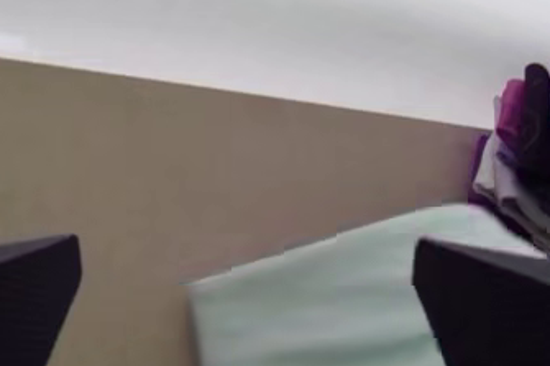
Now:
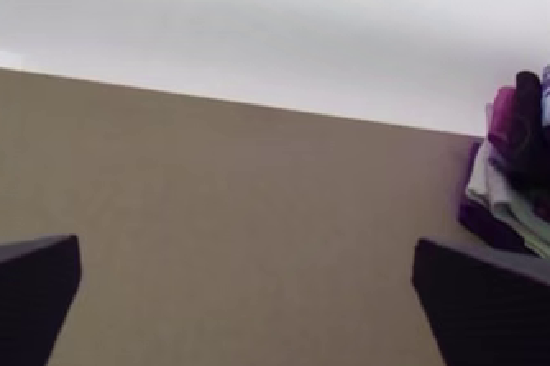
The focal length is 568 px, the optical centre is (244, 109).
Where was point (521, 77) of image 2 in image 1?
[530, 70]
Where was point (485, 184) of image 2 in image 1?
[492, 179]
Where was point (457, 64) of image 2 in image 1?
[464, 53]
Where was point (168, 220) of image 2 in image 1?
[169, 215]
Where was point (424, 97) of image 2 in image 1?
[429, 89]
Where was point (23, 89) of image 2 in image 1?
[22, 80]
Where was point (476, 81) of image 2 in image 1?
[483, 70]
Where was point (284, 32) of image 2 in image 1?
[289, 22]
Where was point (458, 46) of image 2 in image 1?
[465, 38]
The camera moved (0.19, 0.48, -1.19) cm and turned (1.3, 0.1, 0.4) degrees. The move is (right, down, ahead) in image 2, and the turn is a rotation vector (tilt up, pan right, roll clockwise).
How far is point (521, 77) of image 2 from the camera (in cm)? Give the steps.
Same point in image 1: (530, 70)
Lens distortion: too large to triangulate
Estimated depth ~ 68.6 cm
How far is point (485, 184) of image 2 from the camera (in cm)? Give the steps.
Same point in image 1: (492, 179)
Lens distortion: too large to triangulate
Estimated depth ~ 65.0 cm
